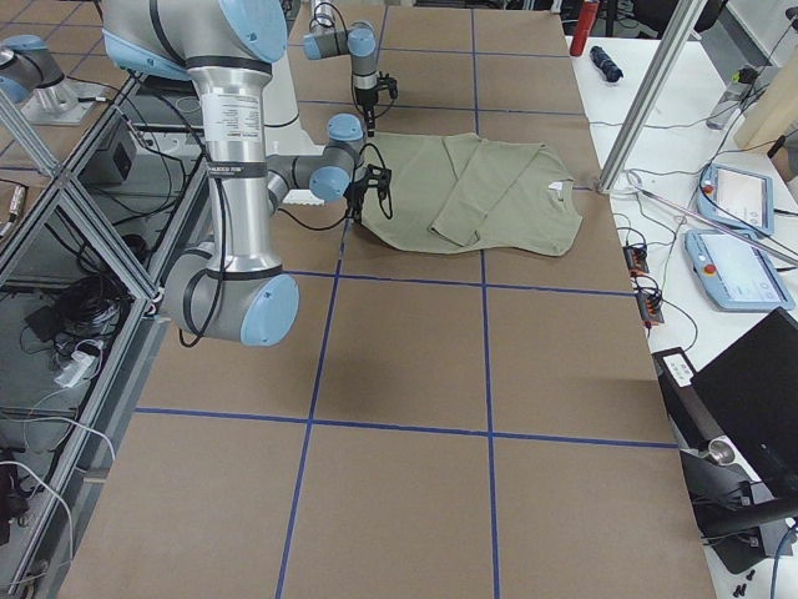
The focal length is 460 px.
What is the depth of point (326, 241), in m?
1.326
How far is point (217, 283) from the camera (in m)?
0.690
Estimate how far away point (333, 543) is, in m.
0.887
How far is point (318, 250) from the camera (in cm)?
131.1
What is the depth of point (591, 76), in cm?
201.5
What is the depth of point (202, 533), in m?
0.898
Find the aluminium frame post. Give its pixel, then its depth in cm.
(682, 20), 101.6 cm
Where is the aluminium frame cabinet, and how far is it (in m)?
(94, 265), 2.102 m
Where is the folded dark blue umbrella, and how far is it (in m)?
(611, 71), 1.977 m
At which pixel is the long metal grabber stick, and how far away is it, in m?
(735, 232), 1.430 m
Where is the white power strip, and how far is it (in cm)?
(75, 371), 185.9 cm
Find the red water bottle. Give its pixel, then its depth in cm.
(585, 21), 199.5 cm
